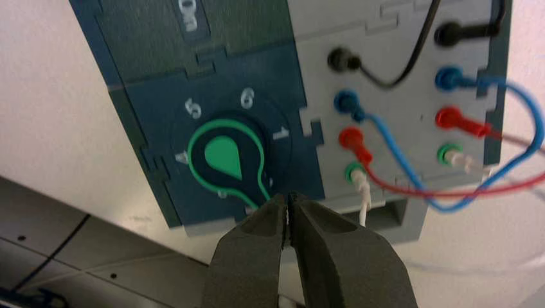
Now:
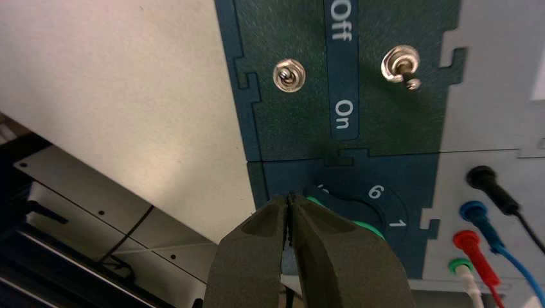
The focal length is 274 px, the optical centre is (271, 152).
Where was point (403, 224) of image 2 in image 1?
[286, 133]
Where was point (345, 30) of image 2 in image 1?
out of view
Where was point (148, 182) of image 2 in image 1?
[51, 174]
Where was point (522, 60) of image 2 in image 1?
out of view
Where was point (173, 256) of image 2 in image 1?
[113, 276]
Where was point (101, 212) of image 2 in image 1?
[22, 237]
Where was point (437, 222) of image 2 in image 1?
[318, 124]
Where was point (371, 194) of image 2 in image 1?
[244, 103]
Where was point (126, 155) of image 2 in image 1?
[19, 146]
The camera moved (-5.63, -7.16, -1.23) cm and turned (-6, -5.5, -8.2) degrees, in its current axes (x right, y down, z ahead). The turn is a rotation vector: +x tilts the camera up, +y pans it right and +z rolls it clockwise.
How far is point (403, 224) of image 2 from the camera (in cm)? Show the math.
Same point in image 1: (286, 133)
Lens distortion: small
Corrected for the turn = (286, 133) rotated by (6, 5.5, 8.2) degrees = (318, 108)
Parallax in y = 108 - 224 = -116 px
Pixels from centre = 108 - 152 = -44 px
Depth = (focal length * move down - pixels from centre * move ahead) / parallax = (274 * (-7.16) - (-44) * (-1.23)) / (-116) = (-1961.84 - 54.12) / (-116) = -2015.96 / (-116) = 17.4 cm
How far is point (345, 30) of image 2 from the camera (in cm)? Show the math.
Same point in image 1: out of view, so can't triangulate
Estimated depth: about 12.9 cm
